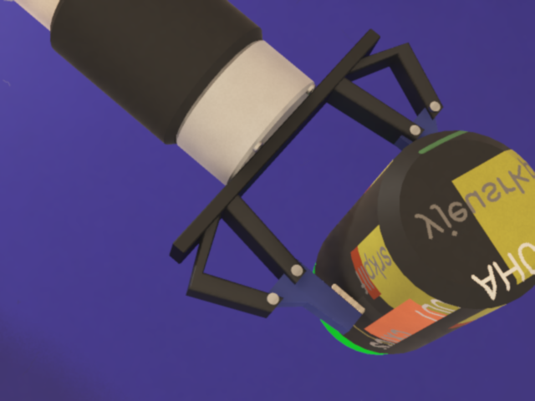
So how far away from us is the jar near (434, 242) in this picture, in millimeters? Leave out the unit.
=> 322
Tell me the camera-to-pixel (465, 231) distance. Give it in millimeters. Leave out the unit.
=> 325
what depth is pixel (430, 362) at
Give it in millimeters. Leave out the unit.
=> 734
